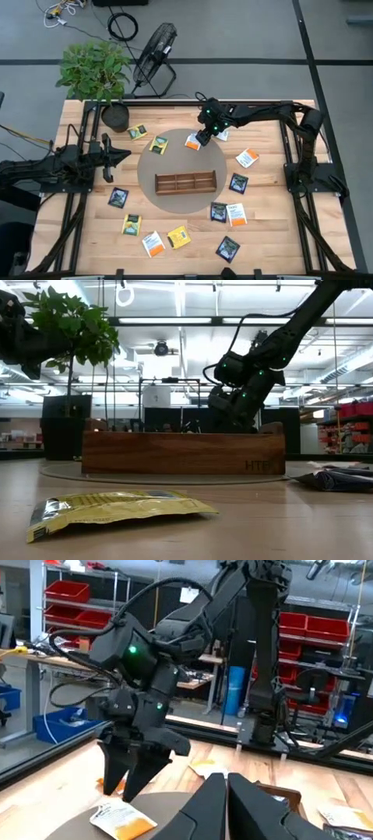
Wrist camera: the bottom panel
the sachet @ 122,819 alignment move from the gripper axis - 0.111 m left and 0.189 m down
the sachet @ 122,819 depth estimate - 0.410 m
